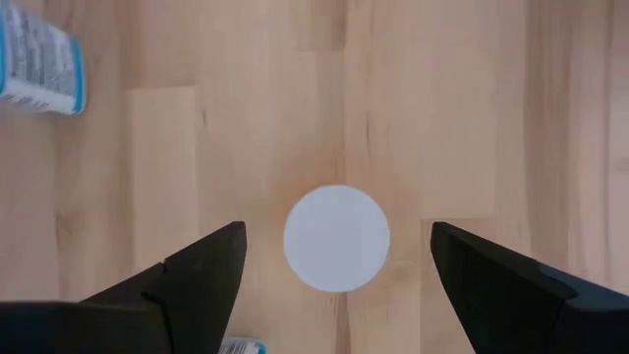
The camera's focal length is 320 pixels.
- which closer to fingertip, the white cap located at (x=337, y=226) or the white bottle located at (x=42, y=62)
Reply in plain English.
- The jaws are nearer to one of the white cap located at (x=337, y=226) and the white bottle located at (x=42, y=62), namely the white cap.
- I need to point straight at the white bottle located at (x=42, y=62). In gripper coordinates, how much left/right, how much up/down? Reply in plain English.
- To line the gripper up with the white bottle located at (x=42, y=62) in its own frame, it should move 15.2 cm left and 5.4 cm up.
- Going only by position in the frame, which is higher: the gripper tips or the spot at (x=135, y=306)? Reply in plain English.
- In the frame, the gripper tips appear higher than the spot at (x=135, y=306).
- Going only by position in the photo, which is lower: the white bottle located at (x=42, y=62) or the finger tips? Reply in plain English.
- In the photo, the finger tips appear lower than the white bottle located at (x=42, y=62).
